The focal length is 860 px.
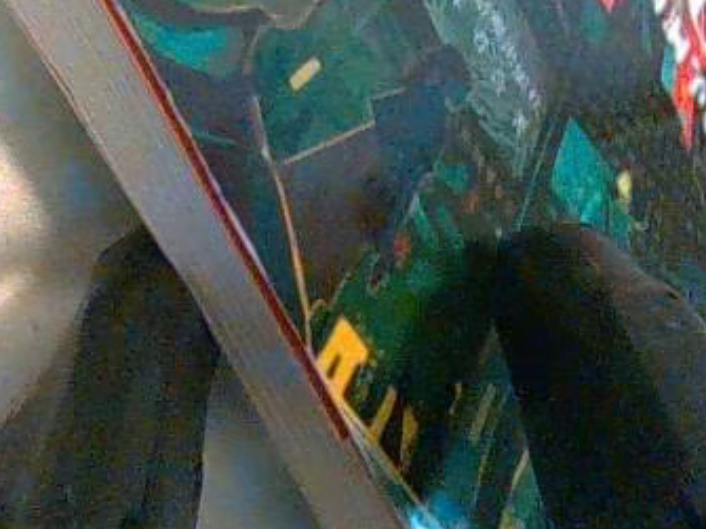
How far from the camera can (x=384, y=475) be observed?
0.086 m

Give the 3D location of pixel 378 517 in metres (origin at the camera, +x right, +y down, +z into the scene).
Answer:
(0.002, 0.025, 0.087)

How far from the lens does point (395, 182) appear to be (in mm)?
94

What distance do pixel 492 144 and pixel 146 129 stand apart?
0.158 ft

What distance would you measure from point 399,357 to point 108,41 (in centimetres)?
4.4

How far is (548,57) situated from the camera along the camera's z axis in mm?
119

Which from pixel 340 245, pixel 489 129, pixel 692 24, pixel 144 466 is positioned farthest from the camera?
pixel 692 24

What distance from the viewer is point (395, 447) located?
0.288 ft

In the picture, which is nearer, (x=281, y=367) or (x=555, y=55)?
(x=281, y=367)

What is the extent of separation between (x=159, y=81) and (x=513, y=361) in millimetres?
54

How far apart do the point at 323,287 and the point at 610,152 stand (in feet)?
0.221

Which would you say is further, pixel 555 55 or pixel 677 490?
pixel 555 55

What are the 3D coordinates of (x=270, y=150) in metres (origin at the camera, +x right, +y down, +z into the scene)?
(-0.007, -0.010, 0.078)

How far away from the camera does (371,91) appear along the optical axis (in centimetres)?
9.3

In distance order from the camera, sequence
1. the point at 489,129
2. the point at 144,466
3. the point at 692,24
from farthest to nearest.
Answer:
the point at 692,24, the point at 489,129, the point at 144,466

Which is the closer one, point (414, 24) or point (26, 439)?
point (26, 439)

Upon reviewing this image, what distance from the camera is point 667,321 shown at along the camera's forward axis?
2.96 inches

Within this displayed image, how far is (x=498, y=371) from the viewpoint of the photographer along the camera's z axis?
105 millimetres

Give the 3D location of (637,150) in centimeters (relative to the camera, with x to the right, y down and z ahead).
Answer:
(4.5, -1.8, 13.8)

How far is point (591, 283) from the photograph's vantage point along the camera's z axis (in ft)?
0.269

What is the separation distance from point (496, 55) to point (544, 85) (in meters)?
0.011

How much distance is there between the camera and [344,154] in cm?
8.8

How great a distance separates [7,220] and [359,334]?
0.127 feet
